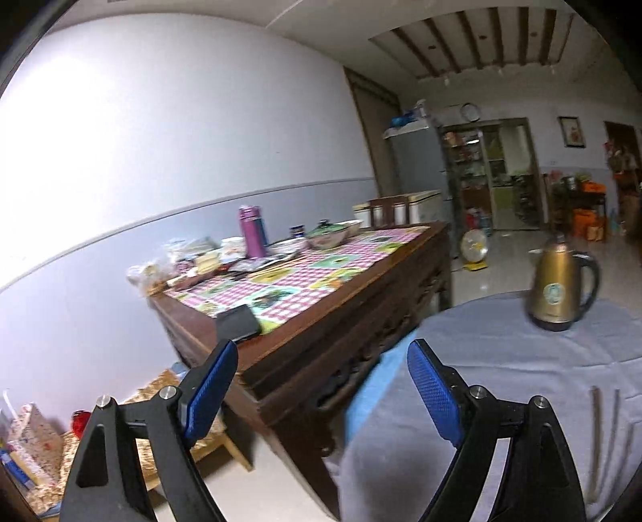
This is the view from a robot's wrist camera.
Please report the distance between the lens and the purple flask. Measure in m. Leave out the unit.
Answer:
0.81
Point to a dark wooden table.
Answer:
(321, 305)
